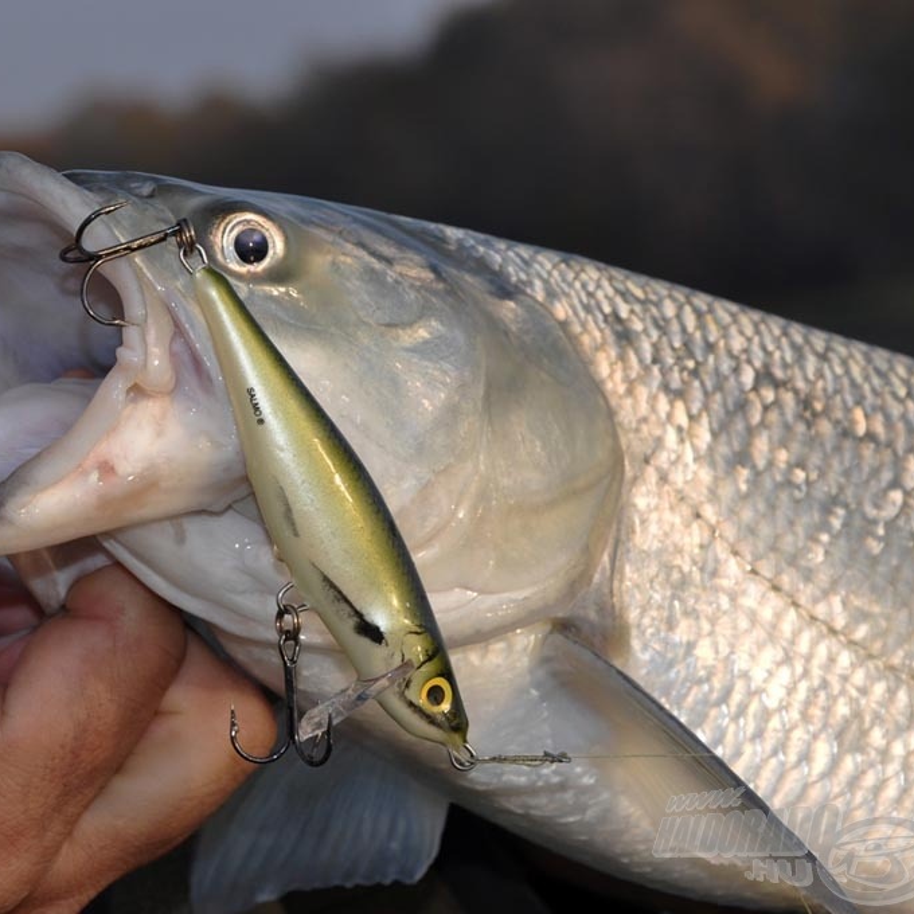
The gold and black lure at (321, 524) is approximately 0.7 inches in width.
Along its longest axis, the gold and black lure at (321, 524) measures 4.1 inches.
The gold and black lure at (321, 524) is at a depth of 11.9 inches.
